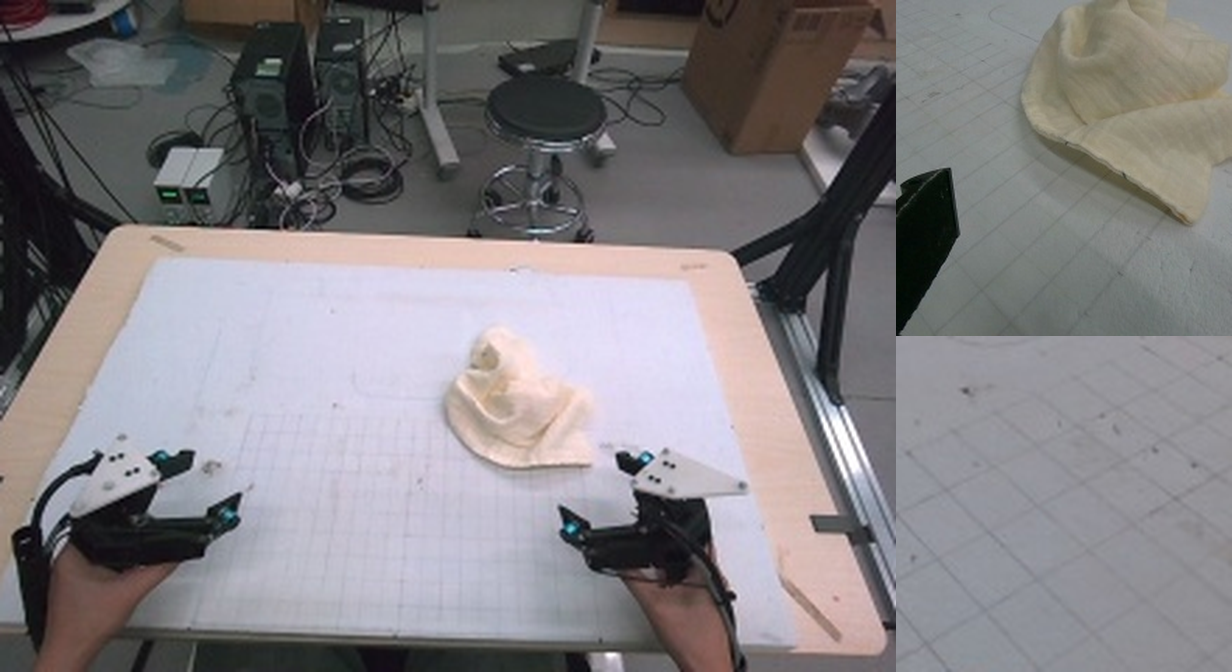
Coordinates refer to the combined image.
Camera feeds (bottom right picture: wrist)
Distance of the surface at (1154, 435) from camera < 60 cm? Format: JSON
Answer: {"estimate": true}
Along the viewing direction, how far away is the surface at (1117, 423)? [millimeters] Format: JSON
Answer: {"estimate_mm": 258}
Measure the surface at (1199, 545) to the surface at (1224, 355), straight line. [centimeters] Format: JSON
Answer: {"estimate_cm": 11.4}
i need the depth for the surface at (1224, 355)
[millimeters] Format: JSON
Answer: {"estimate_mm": 300}
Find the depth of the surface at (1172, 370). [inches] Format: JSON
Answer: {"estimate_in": 11.3}
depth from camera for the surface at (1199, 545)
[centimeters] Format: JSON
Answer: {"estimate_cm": 21.6}
